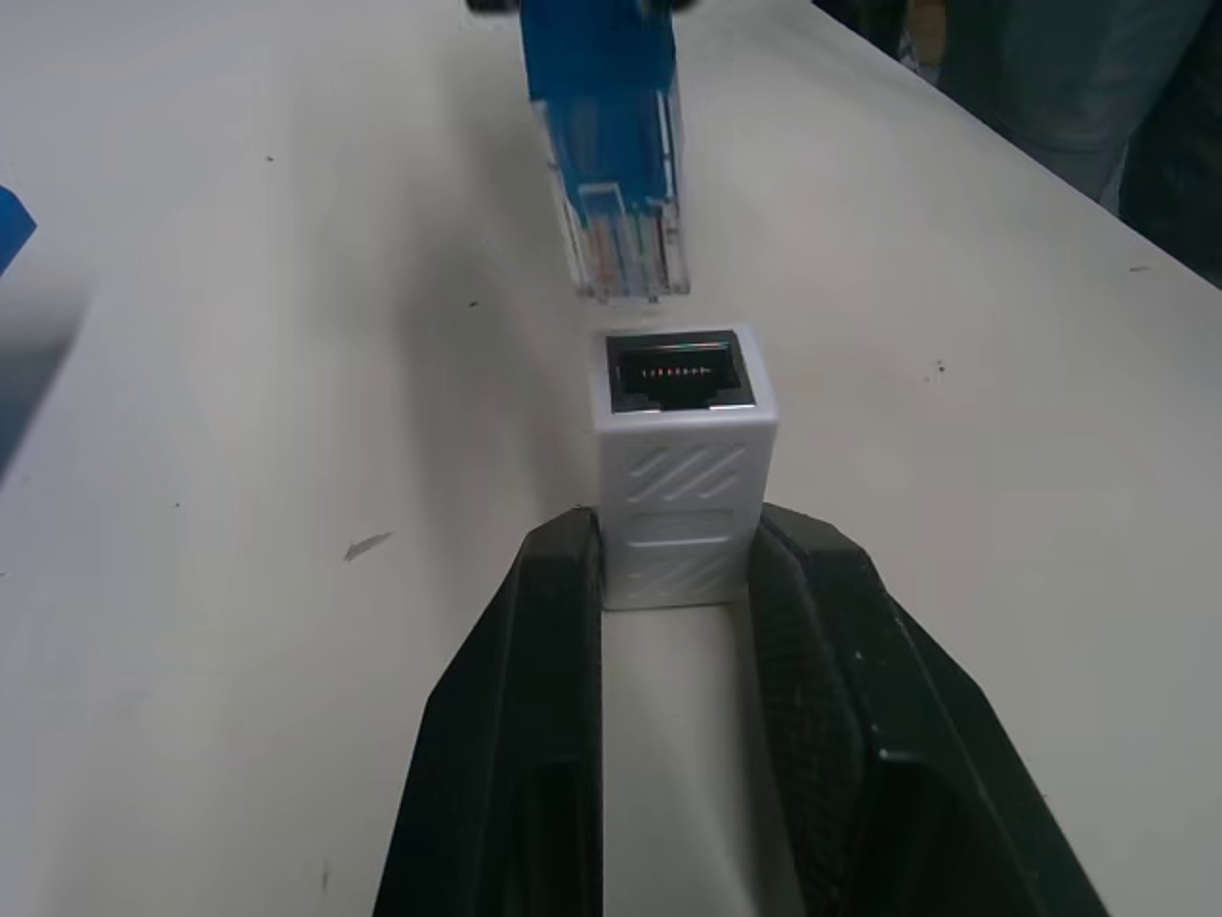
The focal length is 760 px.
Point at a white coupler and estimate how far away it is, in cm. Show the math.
Position in the image: (676, 467)
Edges: (600, 470), (770, 463)
Size in the image = sqrt((770 - 600)**2 + (470 - 463)**2) = 170 px
Real size ~ 2.0 cm
Distance from the camera = focal length * real size / size in the image = 760 * 2.0 / 170 = 8.9 cm
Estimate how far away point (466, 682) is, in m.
0.068
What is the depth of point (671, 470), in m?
0.087
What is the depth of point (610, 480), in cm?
8.8
